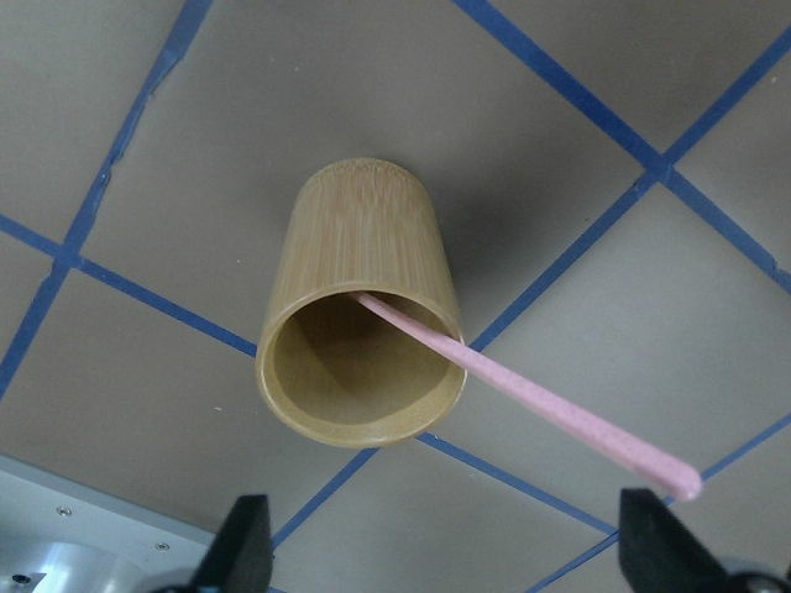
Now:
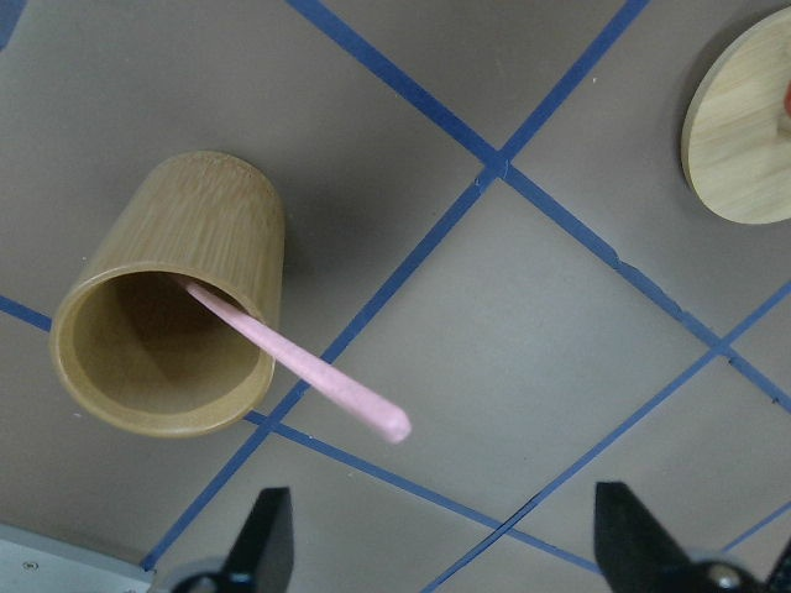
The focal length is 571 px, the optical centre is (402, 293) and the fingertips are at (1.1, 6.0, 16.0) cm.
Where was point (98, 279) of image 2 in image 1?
[310, 299]
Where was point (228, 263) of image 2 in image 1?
[428, 281]
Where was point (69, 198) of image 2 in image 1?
[229, 206]
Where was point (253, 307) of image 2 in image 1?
[455, 325]
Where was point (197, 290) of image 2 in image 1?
[373, 303]
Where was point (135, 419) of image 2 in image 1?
[322, 429]
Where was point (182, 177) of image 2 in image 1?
[354, 187]
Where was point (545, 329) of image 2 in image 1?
[690, 337]
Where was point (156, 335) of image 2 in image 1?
[324, 341]
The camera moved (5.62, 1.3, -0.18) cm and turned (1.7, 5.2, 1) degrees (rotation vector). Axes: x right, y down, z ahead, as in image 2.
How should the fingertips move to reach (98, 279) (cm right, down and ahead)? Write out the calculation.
Same point in image 1: (310, 299)
Lens distortion: small
With the camera's turn undone = (310, 299) rotated by (-1.7, -5.2, -1) degrees = (256, 318)
Disparity in x = 256 − 98 = 158 px
Pixels from centre = 256 − 402 = -146 px
Depth = (focal length × move right − pixels from centre × move ahead) / disparity = (571 × 5.62 − (-146) × (-0.18)) / 158 = (3209.02 − 26.28) / 158 = 3182.74 / 158 = 20.1 cm
Right of the camera = (x − centre x) × depth / focal length = (98 − 402) × 20.1 / 571 = -10.7 cm
Down from the camera = (y − centre y) × depth / focal length = (279 − 293) × 20.1 / 571 = -0.5 cm
Offset = (right, down, depth) − fingertips = (-10.7, -0.5, 20.1) − (1.1, 6.0, 16.0) = (-11.8, -6.5, 4.1) cm
Would closing now pinch that exact spot? no
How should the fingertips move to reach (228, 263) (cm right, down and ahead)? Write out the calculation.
Same point in image 1: (428, 281)
Lens distortion: small
With the camera's turn undone = (428, 281) rotated by (-1.7, -5.2, -1) degrees = (376, 298)
Disparity in x = 376 − 228 = 148 px
Pixels from centre = 376 − 402 = -26 px
Depth = (focal length × move right − pixels from centre × move ahead) / disparity = (571 × 5.62 − (-26) × (-0.18)) / 148 = (3209.02 − 4.68) / 148 = 3204.34 / 148 = 21.7 cm
Right of the camera = (x − centre x) × depth / focal length = (228 − 402) × 21.7 / 571 = -6.6 cm
Down from the camera = (y − centre y) × depth / focal length = (263 − 293) × 21.7 / 571 = -1.1 cm
Offset = (right, down, depth) − fingertips = (-6.6, -1.1, 21.7) − (1.1, 6.0, 16.0) = (-7.7, -7.1, 5.7) cm
Would closing now pinch that exact spot? no
